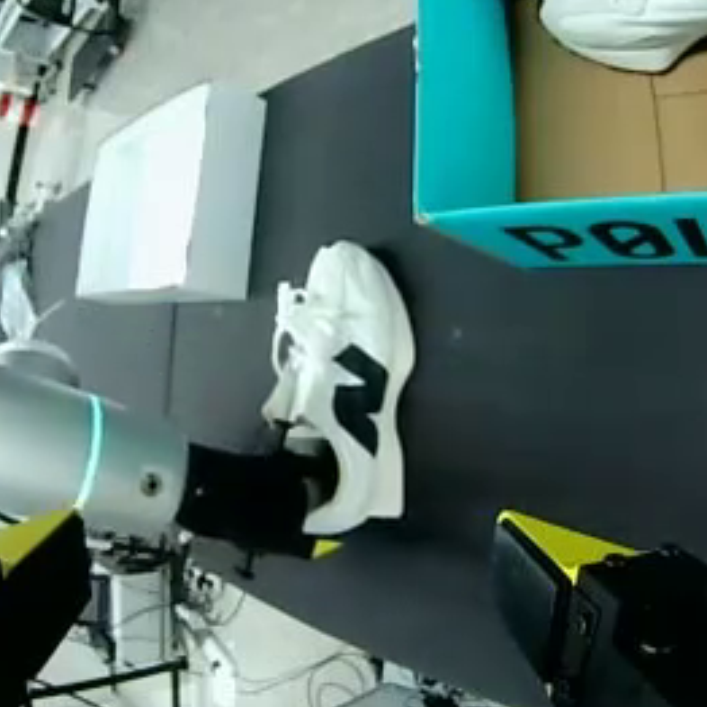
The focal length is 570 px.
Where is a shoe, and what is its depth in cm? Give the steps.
Pixel: (346, 338)
Edge pixels: (325, 531), (351, 244)
Size in pixels = sqrt((351 - 325)**2 + (531 - 244)**2) = 288 px
Actual size ~ 28.1 cm
Distance = focal length * actual size / size in pixels = 570 * 28.1 / 288 = 55.6 cm
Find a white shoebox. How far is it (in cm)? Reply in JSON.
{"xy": [171, 203], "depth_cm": 92.6}
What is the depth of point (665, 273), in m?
0.38
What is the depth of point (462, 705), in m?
1.07
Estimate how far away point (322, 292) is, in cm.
56.8
